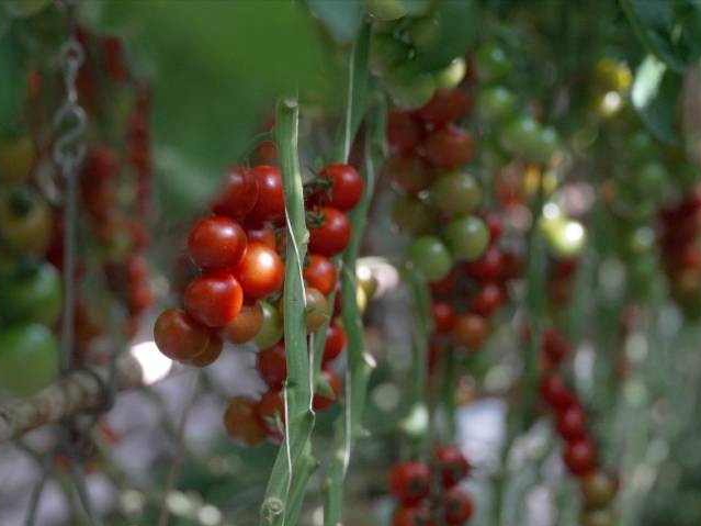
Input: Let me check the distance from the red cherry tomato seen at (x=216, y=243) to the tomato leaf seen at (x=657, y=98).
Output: 14.1 inches
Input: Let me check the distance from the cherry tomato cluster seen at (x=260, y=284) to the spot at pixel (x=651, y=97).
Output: 13.0 inches
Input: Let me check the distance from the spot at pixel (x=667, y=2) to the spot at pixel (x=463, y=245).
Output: 8.0 inches
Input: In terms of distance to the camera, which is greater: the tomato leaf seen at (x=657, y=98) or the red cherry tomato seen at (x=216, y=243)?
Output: the tomato leaf
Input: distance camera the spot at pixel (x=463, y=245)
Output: 39.8 inches
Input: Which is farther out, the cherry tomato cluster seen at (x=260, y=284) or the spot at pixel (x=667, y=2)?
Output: the spot at pixel (x=667, y=2)
